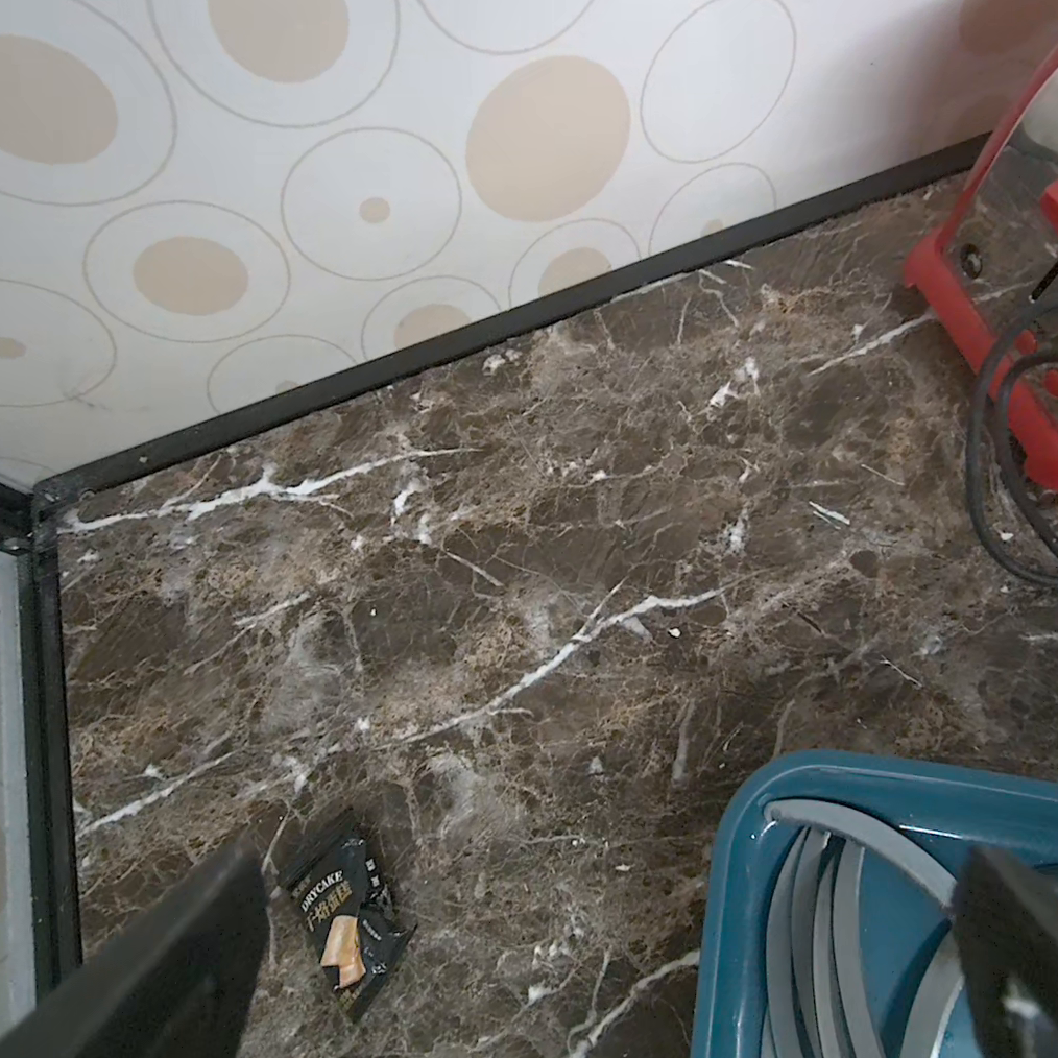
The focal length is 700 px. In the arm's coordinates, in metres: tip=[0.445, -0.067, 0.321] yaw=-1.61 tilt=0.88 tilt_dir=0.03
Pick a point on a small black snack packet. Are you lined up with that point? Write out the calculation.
Small black snack packet: at (339, 891)
Spot straight below the gripper: (656, 829)
Offset right in the picture ≈ -0.161 m
Offset up in the picture ≈ -0.026 m
Picture right, in the arm's axes = (cos(yaw), sin(yaw)) = (cos(-1.61), sin(-1.61)) = (-0.039, -0.999)
Picture up, in the arm's axes = (-sin(yaw), cos(yaw)) = (0.999, -0.039)
Move = offset right × picture right + offset up × picture up = -0.161 × (-0.039, -0.999) + (-0.026) × (0.999, -0.039) = (-0.020, 0.162) m
Goal = tip + move = (0.445, -0.067) + (-0.020, 0.162) = (0.425, 0.095) m
Distance to move = √((-0.020)² + 0.162²) = 0.163 m
Lined up (within 0.02 m)? 0.163 ≥ 0.02, so no
